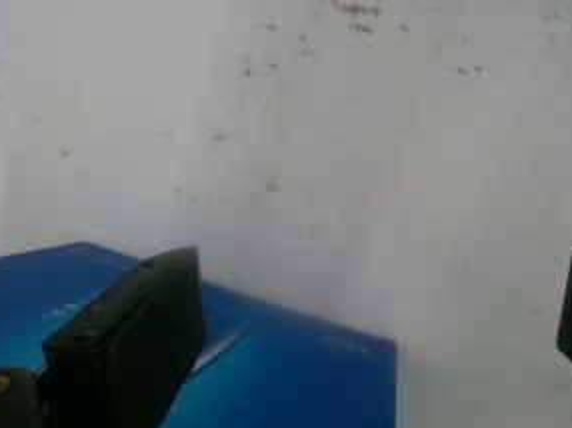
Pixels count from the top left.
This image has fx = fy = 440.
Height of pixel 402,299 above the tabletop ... 0.0 centimetres
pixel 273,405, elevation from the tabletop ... 11.4 centimetres
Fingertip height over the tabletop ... 18.0 centimetres
